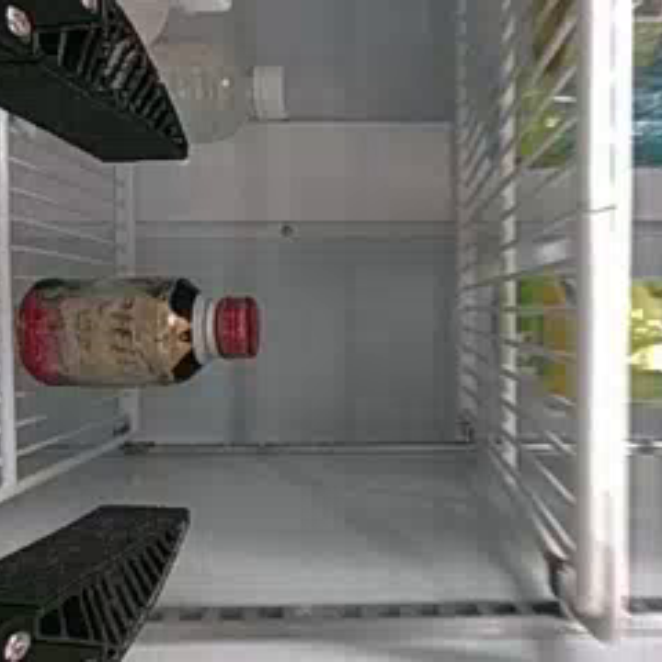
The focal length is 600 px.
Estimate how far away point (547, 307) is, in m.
0.24
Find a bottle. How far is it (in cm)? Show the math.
Location: (114, 332)
Endpoints: (17, 333), (257, 333)
Span in the image = 257 − 17 = 240 px
True span ≈ 13.2 cm
Depth = focal length × true span ÷ span in the image = 600 × 13.2 ÷ 240 = 33.0 cm
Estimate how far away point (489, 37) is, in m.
0.43
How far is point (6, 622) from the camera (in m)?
0.10
